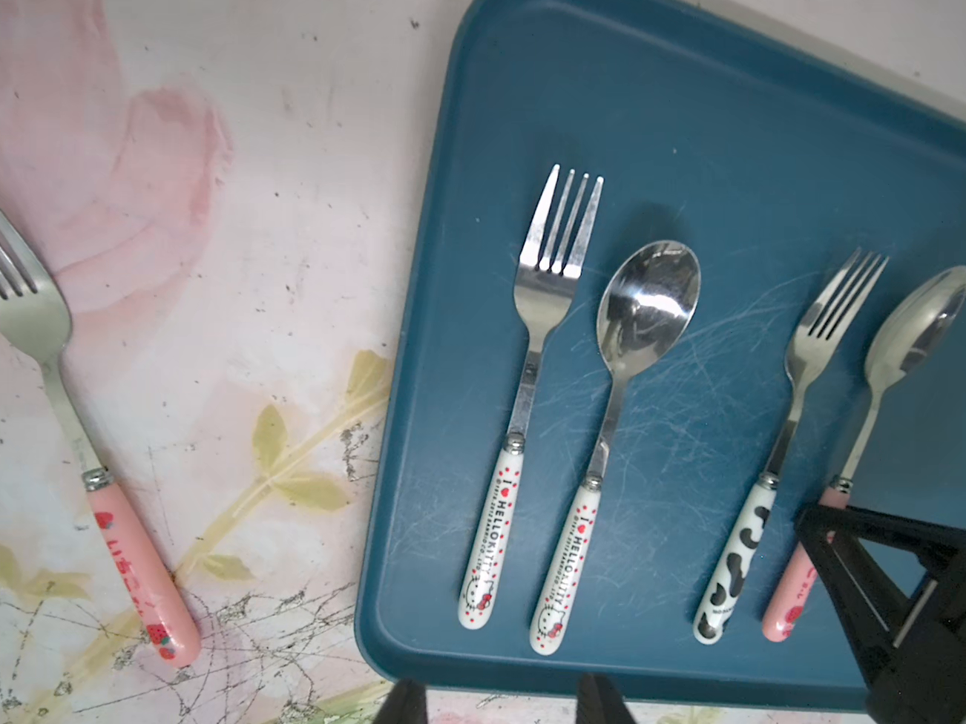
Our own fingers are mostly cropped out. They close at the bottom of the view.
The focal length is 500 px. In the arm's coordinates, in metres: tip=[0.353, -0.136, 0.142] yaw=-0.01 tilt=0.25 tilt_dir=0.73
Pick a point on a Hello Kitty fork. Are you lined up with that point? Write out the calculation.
Hello Kitty fork: at (538, 298)
Going straight down, the gripper lands at: (449, 464)
Offset right in the image ≈ 0.035 m
Offset up in the image ≈ 0.064 m
Image right, in the arm's axes = (cos(yaw), sin(yaw)) = (cos(-0.01), sin(-0.01)) = (1.000, -0.010)
Image up, in the arm's axes = (-sin(yaw), cos(yaw)) = (0.010, 1.000)
Move = offset right × image right + offset up × image up = 0.035 × (1.000, -0.010) + 0.064 × (0.010, 1.000) = (0.036, 0.064) m
New position = tip + move = (0.353, -0.136) + (0.036, 0.064) = (0.389, -0.072) m
Distance to move = √(0.036² + 0.064²) = 0.073 m
Lined up (within 0.02 m)? 0.073 ≥ 0.02, so no
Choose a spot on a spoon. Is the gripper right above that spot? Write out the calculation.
Spoon: at (909, 337)
Going straight down, the gripper lands at: (449, 464)
Offset right in the image ≈ 0.195 m
Offset up in the image ≈ 0.048 m
Image right, in the arm's axes = (cos(yaw), sin(yaw)) = (cos(-0.01), sin(-0.01)) = (1.000, -0.010)
Image up, in the arm's axes = (-sin(yaw), cos(yaw)) = (0.010, 1.000)
Move = offset right × image right + offset up × image up = 0.195 × (1.000, -0.010) + 0.048 × (0.010, 1.000) = (0.195, 0.046) m
New position = tip + move = (0.353, -0.136) + (0.195, 0.046) = (0.548, -0.090) m
Distance to move = √(0.195² + 0.046²) = 0.200 m
Lined up (within 0.02 m)? 0.200 ≥ 0.02, so no
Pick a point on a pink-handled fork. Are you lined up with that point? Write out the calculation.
Pink-handled fork: at (31, 312)
Going straight down, the gripper lands at: (449, 464)
Offset right in the image ≈ -0.141 m
Offset up in the image ≈ 0.062 m
Image right, in the arm's axes = (cos(yaw), sin(yaw)) = (cos(-0.01), sin(-0.01)) = (1.000, -0.010)
Image up, in the arm's axes = (-sin(yaw), cos(yaw)) = (0.010, 1.000)
Move = offset right × image right + offset up × image up = -0.141 × (1.000, -0.010) + 0.062 × (0.010, 1.000) = (-0.140, 0.063) m
New position = tip + move = (0.353, -0.136) + (-0.140, 0.063) = (0.213, -0.073) m
Distance to move = √((-0.140)² + 0.063²) = 0.154 m
Lined up (within 0.02 m)? 0.154 ≥ 0.02, so no
